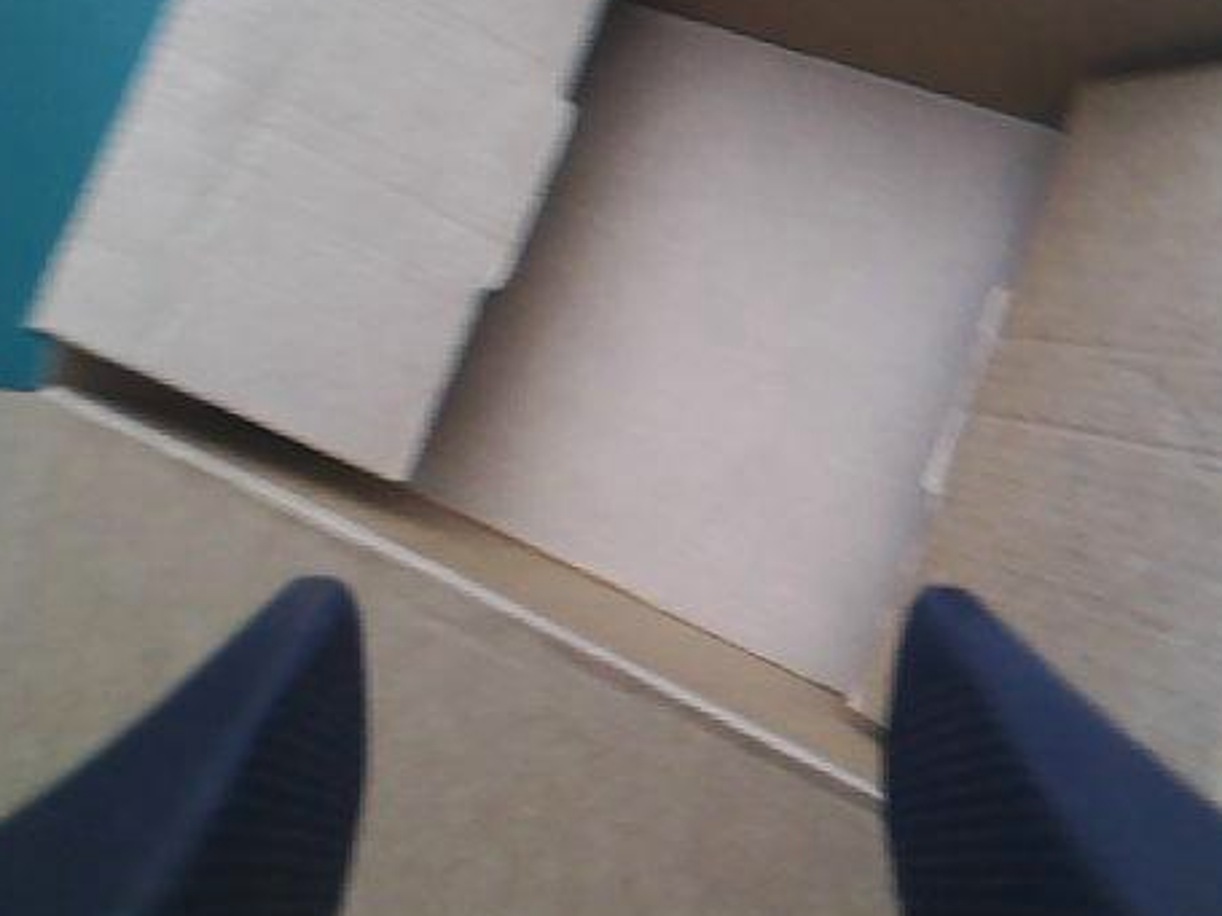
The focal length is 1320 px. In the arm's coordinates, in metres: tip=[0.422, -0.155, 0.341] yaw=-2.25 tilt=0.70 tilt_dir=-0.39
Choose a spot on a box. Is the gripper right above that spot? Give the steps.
Box: pixel (750, 286)
Spot straight below the gripper: (828, 721)
Offset right in the picture: about -0.020 m
Offset up in the picture: about 0.129 m
Picture right, in the arm's axes = (cos(yaw), sin(yaw)) = (cos(-2.25), sin(-2.25)) = (-0.628, -0.778)
Picture up, in the arm's axes = (-sin(yaw), cos(yaw)) = (0.778, -0.628)
Move = offset right * picture right + offset up * picture up = -0.020 * (-0.628, -0.778) + 0.129 * (0.778, -0.628) = (0.113, -0.065) m
New position = tip + move = (0.422, -0.155) + (0.113, -0.065) = (0.535, -0.220) m
Length of the move = sqrt(0.113^2 + (-0.065)^2) = 0.130 m
Lined up (within 0.02 m)? 0.130 >= 0.02, so no
